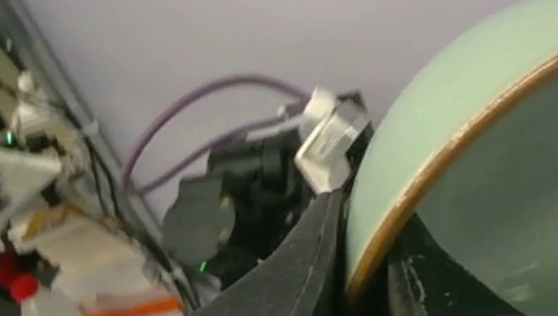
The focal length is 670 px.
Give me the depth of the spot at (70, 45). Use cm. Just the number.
83.6
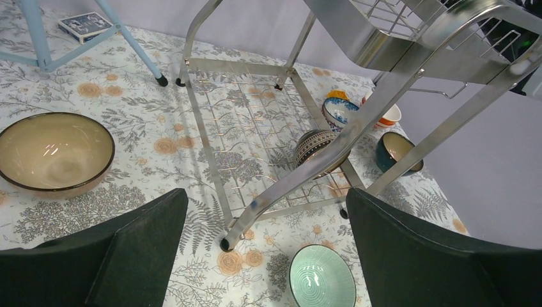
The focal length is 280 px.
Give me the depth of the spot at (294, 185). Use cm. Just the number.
31.3
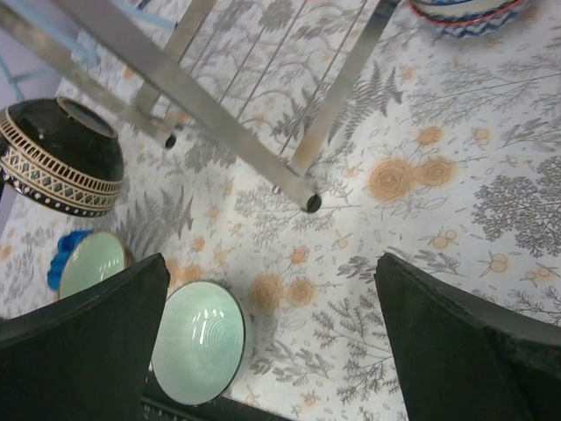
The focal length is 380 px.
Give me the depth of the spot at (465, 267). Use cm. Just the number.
31.6
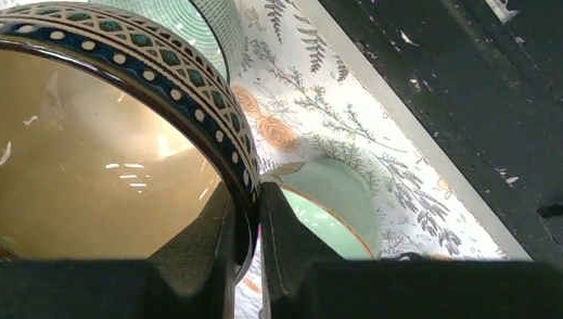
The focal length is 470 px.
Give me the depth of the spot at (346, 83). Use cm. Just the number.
30.4
